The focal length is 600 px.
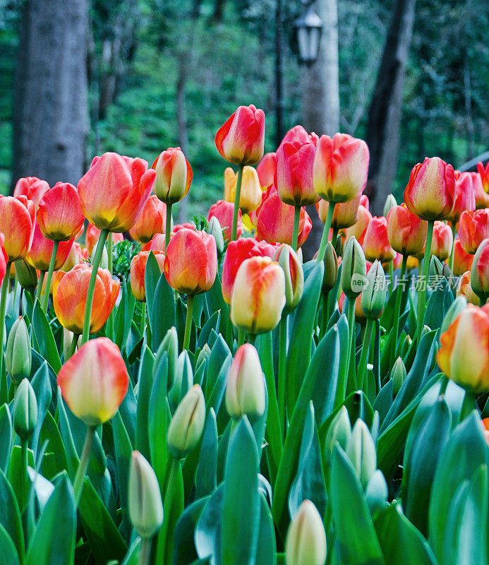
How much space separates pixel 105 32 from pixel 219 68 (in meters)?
4.71

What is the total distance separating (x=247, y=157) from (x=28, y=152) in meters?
3.16

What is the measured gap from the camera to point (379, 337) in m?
0.89

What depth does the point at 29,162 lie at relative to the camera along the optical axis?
12.1 feet

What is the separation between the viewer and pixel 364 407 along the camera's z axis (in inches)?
24.6

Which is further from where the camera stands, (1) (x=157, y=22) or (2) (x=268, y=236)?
(1) (x=157, y=22)

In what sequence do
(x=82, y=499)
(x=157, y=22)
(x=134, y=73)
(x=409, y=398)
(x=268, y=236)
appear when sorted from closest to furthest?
(x=82, y=499) → (x=409, y=398) → (x=268, y=236) → (x=157, y=22) → (x=134, y=73)

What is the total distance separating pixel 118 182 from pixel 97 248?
0.08 m

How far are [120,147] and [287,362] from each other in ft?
50.4

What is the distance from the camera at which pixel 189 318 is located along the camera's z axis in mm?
756

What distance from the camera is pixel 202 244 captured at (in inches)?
28.6

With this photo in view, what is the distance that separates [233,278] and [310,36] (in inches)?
233

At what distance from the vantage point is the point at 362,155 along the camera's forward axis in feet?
2.41

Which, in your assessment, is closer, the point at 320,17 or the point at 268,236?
the point at 268,236

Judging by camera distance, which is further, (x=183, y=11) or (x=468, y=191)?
(x=183, y=11)

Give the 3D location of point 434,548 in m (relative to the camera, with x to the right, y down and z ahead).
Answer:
(0.15, 0.20, 0.46)

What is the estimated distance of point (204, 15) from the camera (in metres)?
18.1

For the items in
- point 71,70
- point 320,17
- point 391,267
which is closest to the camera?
point 391,267

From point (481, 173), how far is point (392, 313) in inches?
16.3

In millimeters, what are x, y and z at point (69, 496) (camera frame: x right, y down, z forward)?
(-129, 157, 443)

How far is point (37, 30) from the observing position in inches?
142

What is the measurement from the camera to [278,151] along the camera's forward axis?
2.71ft

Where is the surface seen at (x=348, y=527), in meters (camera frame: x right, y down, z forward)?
(0.08, 0.18, 0.44)
